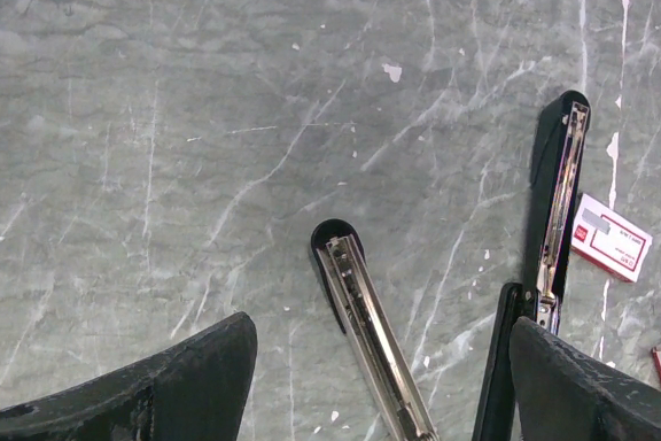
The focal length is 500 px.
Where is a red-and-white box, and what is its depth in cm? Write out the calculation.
Pixel: (611, 240)
Endpoints: (593, 262), (622, 217)
Size in the image = √((622 − 593)² + (262 − 217)²) = 54 px
Actual size ≈ 4.1 cm
Distance from the camera = focal length × actual size / size in the image = 500 × 4.1 / 54 = 38.0 cm
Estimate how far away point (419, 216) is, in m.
0.33
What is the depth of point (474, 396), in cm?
33.2
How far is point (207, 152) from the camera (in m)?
0.29
